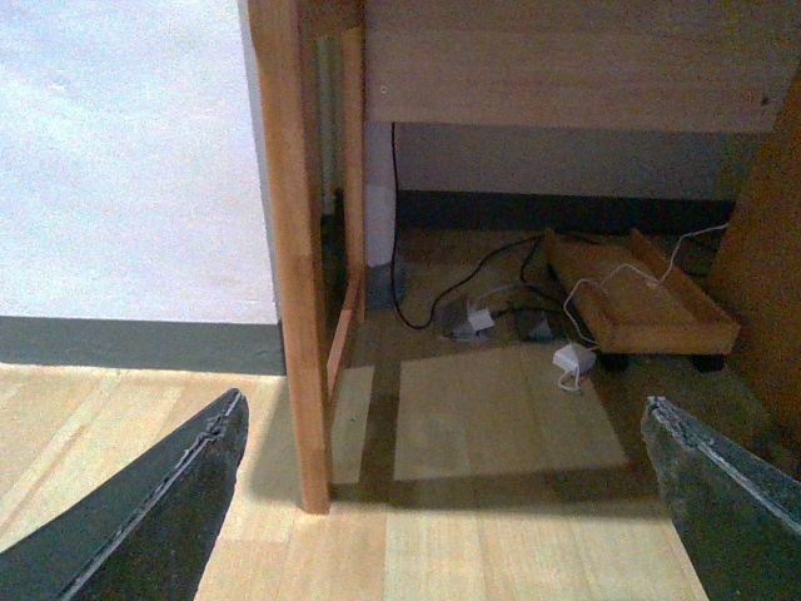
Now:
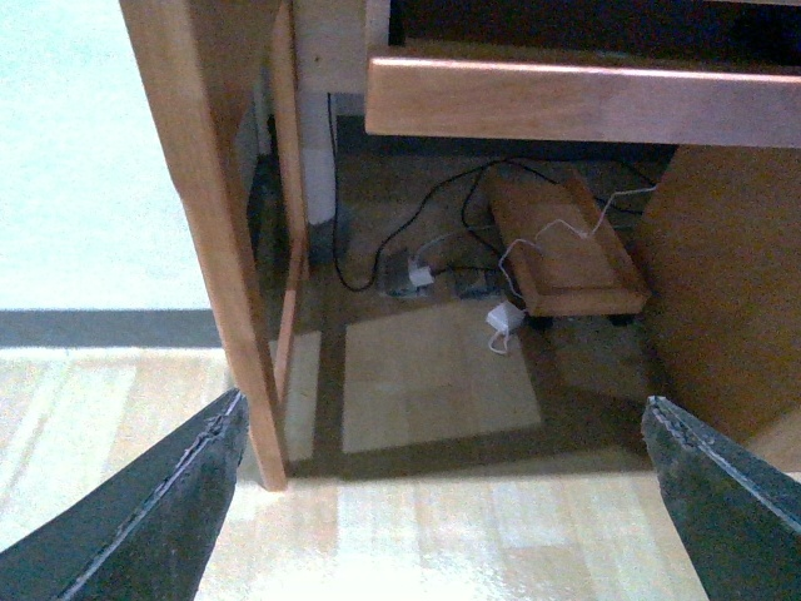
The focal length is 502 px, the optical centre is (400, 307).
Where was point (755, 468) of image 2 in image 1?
on the gripper
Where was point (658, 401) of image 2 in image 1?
on the gripper
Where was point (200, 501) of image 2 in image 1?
on the gripper
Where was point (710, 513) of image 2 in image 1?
on the gripper
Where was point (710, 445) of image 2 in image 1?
on the gripper
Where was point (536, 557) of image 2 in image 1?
out of view
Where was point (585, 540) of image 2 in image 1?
out of view
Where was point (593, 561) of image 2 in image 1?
out of view
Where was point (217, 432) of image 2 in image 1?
on the gripper
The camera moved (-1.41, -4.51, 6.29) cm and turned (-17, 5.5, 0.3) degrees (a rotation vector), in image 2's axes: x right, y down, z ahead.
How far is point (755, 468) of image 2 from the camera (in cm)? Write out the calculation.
Match in image 1: it moves with the camera, so can't triangulate
Depth by eye ~ 7.8 cm
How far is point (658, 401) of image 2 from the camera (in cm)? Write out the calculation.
Match in image 1: it moves with the camera, so can't triangulate
Depth by eye ~ 9.8 cm
